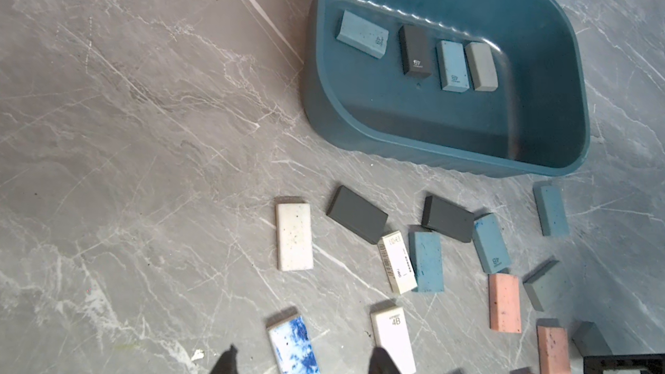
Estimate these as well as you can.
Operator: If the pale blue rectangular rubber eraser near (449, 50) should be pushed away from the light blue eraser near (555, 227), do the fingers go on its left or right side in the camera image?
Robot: right
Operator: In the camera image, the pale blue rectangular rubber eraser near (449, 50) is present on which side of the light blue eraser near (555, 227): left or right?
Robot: left
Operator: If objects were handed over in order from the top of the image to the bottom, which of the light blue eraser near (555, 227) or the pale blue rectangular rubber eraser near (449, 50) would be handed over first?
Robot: the pale blue rectangular rubber eraser
